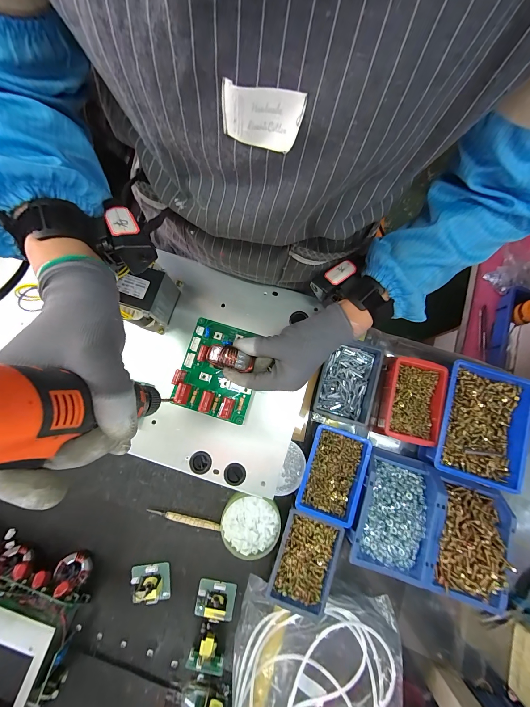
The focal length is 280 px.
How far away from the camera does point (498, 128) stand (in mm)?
216

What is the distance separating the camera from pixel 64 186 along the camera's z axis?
0.220m

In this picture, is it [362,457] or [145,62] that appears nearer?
[145,62]

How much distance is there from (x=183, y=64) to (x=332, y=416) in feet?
1.506

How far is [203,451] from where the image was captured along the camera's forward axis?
1.266 feet

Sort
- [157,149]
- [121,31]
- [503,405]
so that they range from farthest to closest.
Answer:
[503,405], [157,149], [121,31]

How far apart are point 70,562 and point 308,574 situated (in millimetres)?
396

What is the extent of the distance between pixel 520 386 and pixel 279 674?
25.04 inches

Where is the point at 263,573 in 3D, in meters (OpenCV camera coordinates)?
(-0.003, 0.386, 0.483)

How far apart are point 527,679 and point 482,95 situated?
0.779 meters

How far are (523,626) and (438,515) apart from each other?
0.828 ft

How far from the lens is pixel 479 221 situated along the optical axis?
26.8cm

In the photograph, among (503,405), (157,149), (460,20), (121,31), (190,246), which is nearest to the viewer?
(460,20)

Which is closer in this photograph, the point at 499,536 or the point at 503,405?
the point at 499,536

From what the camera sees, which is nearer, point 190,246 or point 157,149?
point 157,149

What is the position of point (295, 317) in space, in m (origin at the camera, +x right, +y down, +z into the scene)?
(0.045, -0.053, 0.408)

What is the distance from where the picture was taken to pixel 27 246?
213 mm

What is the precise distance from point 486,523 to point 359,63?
60.2cm

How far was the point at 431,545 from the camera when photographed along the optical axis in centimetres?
43.1

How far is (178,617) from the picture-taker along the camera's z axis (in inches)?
18.72

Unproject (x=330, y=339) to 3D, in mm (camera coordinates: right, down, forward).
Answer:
(77, -16, 326)

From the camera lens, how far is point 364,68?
0.481 ft

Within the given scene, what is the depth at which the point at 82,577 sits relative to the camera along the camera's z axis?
45.7 cm
